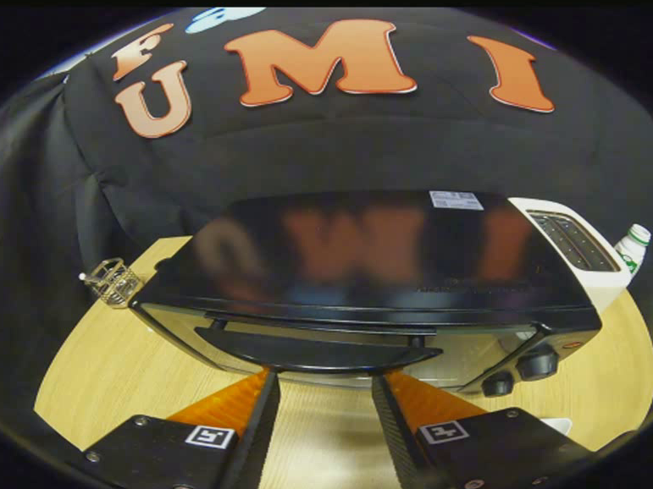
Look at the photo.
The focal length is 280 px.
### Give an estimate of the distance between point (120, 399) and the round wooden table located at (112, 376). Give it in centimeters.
6.4 centimeters.

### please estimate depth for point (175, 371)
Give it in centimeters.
31.6 centimeters.

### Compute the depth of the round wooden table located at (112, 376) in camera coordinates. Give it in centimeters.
30.2 centimeters.

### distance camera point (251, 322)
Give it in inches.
6.1 inches.

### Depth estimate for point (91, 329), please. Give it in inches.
16.5 inches.

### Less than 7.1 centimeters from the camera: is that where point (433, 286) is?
No.

